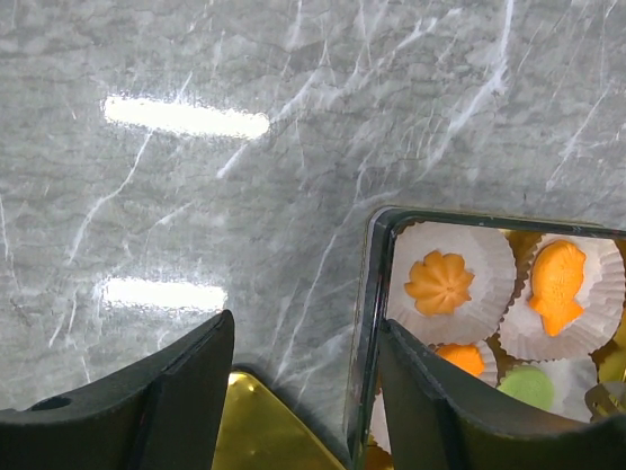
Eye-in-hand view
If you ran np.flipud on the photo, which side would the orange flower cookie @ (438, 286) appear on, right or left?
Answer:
Right.
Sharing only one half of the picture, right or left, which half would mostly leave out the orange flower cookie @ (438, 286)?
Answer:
Left.
